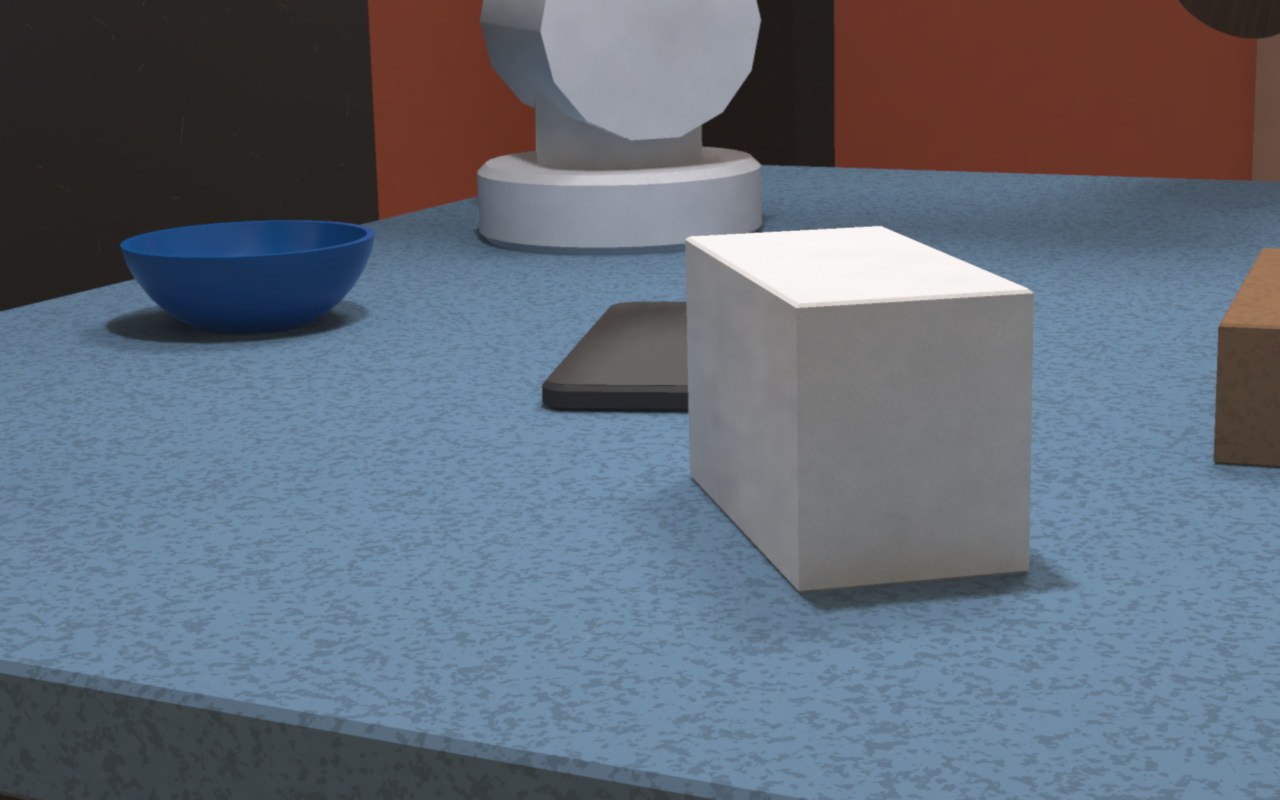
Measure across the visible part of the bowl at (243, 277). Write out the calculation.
Real size ≈ 7.9 cm
Opposite edges: (137, 281), (361, 273)
Size in pixels = sqrt((361 - 137)^2 + (281 - 273)^2) = 224 px
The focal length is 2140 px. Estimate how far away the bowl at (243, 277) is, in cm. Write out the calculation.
Distance = focal length * real size / size in pixels = 2140 * 7.9 / 224 = 75.5 cm
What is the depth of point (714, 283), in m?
0.519
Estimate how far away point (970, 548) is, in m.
0.469
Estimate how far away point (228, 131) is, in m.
1.252
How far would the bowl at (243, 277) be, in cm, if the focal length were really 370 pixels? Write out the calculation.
Distance = focal length * real size / size in pixels = 370 * 7.9 / 224 = 13.0 cm
